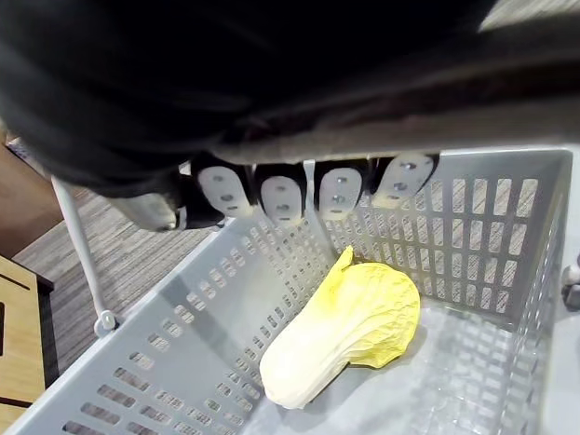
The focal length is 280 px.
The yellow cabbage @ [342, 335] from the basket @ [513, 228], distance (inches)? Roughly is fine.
Looks like 6in.

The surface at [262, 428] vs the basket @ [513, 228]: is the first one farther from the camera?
Yep.

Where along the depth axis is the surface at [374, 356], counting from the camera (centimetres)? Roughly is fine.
Roughly 27cm from the viewpoint.

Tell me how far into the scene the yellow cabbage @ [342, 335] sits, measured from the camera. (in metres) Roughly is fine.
0.27m, roughly.

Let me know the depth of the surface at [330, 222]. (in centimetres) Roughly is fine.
The depth is 32cm.

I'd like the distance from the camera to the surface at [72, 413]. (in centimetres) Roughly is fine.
The depth is 17cm.

